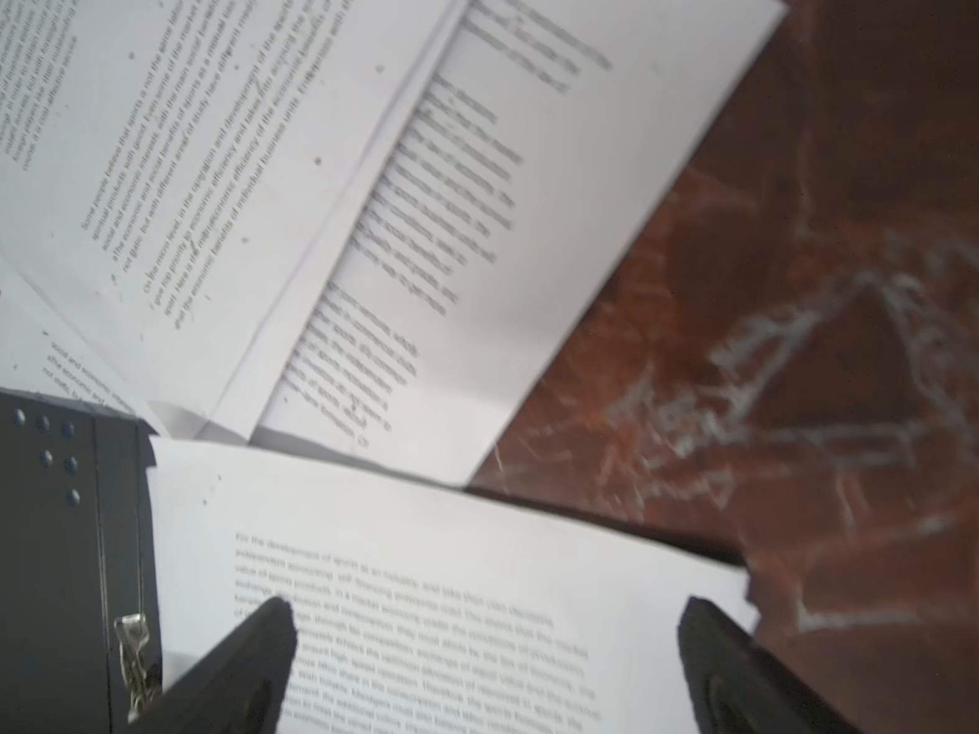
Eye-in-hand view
(1) Give the sideways, vertical and forward/back distances from the fingertips to the metal clip located at (132, 653). In inches, please. Round it.
Solution: 6 inches left, then 4 inches down, then 2 inches forward.
